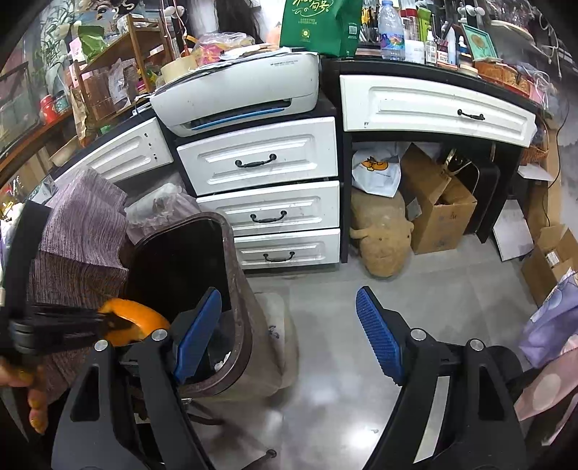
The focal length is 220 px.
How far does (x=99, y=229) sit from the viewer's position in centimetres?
25.1

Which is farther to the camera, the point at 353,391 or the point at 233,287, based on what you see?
the point at 353,391

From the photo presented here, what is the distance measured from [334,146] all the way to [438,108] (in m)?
0.32

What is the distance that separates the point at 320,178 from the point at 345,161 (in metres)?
0.09

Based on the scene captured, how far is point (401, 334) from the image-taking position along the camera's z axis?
7.3cm

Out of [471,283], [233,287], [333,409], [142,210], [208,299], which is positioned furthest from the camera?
[471,283]

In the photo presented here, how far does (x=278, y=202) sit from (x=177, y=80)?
0.44 m

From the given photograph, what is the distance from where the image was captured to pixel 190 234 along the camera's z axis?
0.39 meters

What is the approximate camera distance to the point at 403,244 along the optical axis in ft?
2.33

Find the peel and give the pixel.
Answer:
(134, 318)

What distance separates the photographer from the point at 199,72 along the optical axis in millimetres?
365

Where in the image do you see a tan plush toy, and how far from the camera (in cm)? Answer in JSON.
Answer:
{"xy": [379, 235], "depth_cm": 71.3}

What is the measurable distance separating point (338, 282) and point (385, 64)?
0.75m

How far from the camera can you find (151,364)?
0.176 feet

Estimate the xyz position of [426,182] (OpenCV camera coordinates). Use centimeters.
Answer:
(51.5, -19.5, 71.4)

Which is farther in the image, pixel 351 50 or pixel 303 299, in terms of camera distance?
pixel 303 299

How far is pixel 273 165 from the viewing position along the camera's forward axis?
1.884 feet

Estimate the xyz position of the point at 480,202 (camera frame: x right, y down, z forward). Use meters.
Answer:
(0.850, -0.141, 0.713)

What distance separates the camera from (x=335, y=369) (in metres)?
0.61

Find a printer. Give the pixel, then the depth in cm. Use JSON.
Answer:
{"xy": [238, 94], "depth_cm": 40.7}
